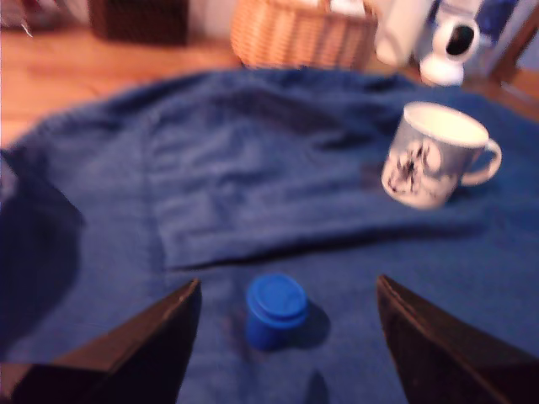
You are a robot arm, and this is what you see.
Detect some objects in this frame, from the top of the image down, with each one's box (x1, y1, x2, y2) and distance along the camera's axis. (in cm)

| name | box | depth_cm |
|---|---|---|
| wicker basket | [231, 0, 378, 70] | 53.6 |
| white cylinder | [376, 0, 435, 66] | 74.9 |
| dark brown box | [88, 0, 189, 45] | 58.3 |
| white security camera | [419, 17, 480, 86] | 68.4 |
| blue cloth | [0, 69, 539, 404] | 35.1 |
| white mug | [382, 102, 502, 209] | 35.0 |

